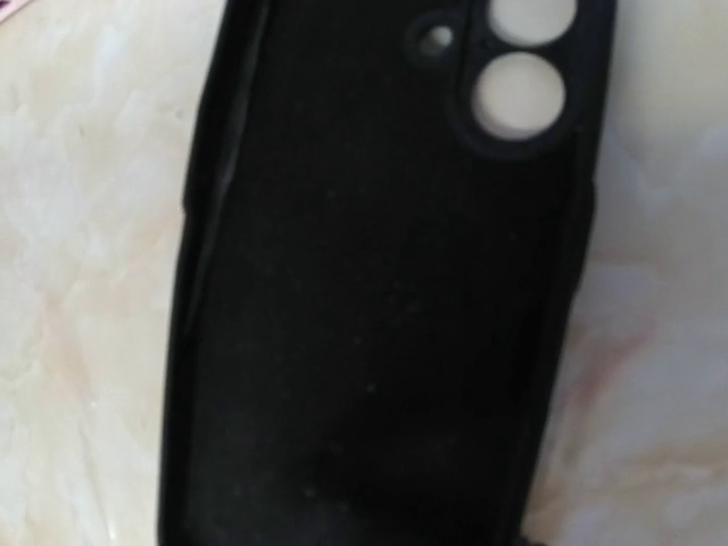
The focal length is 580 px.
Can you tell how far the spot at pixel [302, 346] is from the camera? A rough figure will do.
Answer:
It's 12cm away.
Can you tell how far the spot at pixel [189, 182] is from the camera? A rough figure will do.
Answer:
It's 13cm away.
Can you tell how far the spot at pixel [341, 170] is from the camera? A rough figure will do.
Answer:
It's 11cm away.
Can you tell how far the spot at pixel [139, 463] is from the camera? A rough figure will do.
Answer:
It's 14cm away.
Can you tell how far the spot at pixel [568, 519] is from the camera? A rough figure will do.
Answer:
It's 10cm away.
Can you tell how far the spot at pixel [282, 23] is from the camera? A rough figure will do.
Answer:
It's 12cm away.
